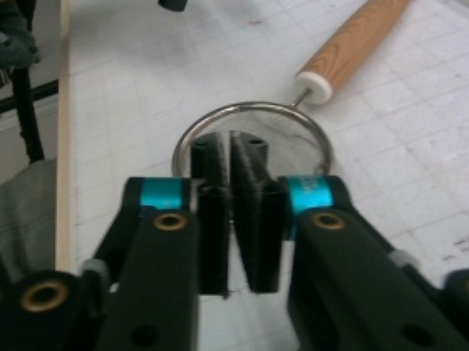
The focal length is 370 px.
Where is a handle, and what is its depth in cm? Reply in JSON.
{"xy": [344, 52], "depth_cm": 18.6}
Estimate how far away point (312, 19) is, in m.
0.248
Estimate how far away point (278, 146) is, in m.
0.179
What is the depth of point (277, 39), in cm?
24.4
